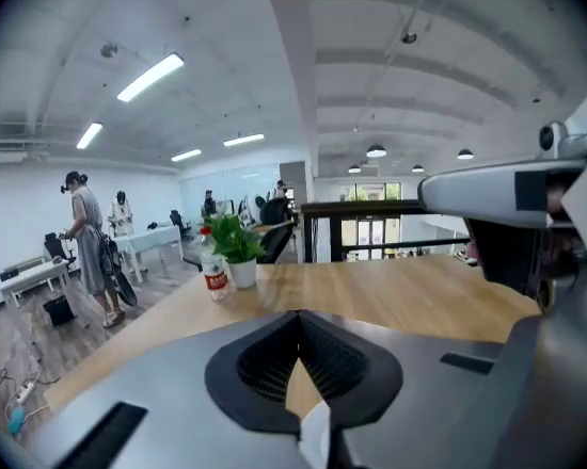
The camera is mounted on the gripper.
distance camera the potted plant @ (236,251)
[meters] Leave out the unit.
0.494
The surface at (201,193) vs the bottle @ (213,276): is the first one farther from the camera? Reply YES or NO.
YES
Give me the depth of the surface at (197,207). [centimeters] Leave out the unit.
536.7
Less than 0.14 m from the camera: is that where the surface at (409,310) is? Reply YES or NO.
NO
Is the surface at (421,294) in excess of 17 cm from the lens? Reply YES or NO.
YES
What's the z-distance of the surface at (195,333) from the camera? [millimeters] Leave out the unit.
320
